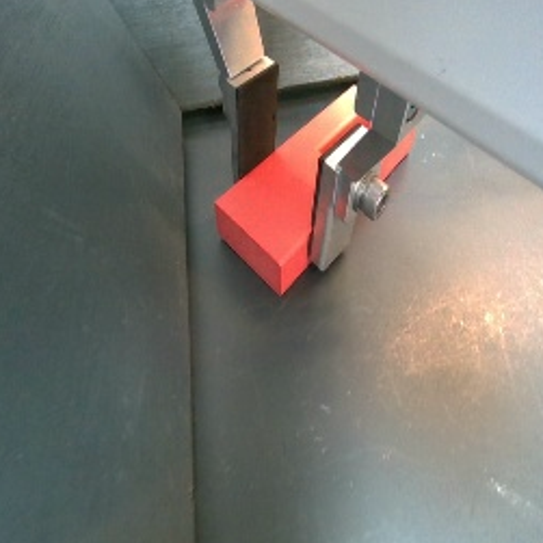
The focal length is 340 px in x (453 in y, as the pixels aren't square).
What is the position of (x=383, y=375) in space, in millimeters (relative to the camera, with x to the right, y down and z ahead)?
(39, 27, 117)

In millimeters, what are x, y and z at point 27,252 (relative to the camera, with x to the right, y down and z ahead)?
(-63, -4, 86)

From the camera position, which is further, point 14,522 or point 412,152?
point 412,152

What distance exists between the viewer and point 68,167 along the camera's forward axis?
109mm

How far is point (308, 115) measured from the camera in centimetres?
20.4

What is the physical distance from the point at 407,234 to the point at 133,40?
0.538ft

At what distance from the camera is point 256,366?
4.73 inches

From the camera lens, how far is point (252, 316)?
131mm

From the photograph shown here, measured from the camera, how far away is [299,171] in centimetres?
15.6

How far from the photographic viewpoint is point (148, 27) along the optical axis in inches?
7.46

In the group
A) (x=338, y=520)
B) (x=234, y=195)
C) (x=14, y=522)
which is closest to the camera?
(x=14, y=522)

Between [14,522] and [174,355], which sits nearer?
[14,522]

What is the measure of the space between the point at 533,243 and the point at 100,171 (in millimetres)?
177

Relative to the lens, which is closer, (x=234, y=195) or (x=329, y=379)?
(x=329, y=379)

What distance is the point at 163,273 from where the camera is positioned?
122 mm

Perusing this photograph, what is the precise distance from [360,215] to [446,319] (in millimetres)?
51

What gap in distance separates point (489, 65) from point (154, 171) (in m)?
0.12

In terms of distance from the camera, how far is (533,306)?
5.12 inches

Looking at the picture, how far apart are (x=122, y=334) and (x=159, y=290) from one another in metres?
0.02

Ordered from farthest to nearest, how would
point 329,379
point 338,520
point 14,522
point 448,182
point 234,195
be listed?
point 448,182
point 234,195
point 329,379
point 338,520
point 14,522

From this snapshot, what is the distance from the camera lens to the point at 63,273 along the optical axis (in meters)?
0.09

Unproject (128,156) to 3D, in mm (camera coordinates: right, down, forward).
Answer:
(-58, -35, 136)

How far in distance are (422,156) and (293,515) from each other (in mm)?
149
